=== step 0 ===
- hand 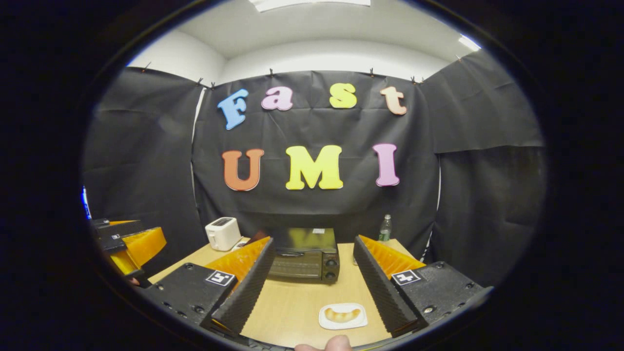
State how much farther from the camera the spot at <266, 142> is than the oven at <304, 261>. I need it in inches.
20.0 in
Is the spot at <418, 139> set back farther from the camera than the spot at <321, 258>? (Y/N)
Y
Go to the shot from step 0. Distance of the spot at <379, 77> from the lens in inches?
40.6 in
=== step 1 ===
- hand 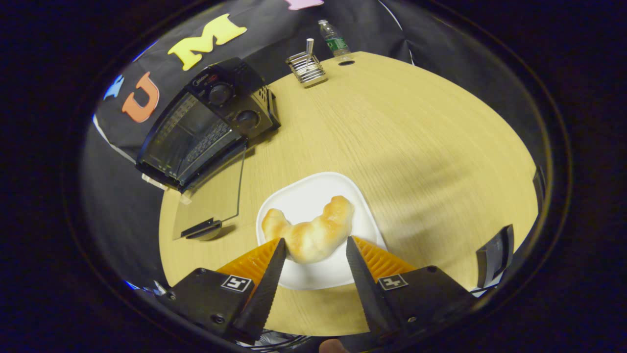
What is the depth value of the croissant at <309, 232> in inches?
5.4 in
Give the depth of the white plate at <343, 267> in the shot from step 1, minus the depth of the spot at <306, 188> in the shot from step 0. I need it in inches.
-33.4 in
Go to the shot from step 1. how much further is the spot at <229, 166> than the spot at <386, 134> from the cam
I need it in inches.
4.2 in
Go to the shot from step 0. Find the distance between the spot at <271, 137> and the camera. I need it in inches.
38.3 in
